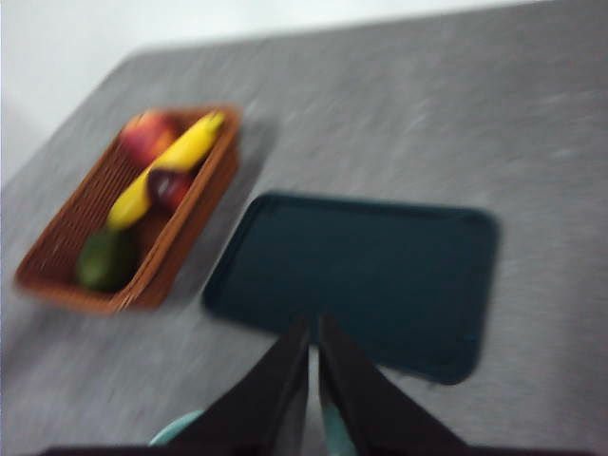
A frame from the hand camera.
### For this image, determine the depth of the dark tray at [360, 276]. Answer in a sentence.
I'd say 39.7 cm.

